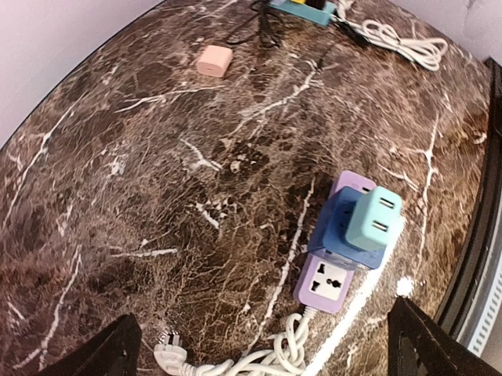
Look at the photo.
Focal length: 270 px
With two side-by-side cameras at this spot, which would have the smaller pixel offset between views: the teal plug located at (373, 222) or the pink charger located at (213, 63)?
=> the pink charger
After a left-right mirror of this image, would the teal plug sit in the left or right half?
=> left
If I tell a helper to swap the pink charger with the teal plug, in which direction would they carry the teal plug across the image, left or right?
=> left
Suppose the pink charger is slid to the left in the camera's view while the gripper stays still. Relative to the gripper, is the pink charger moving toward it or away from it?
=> away from it
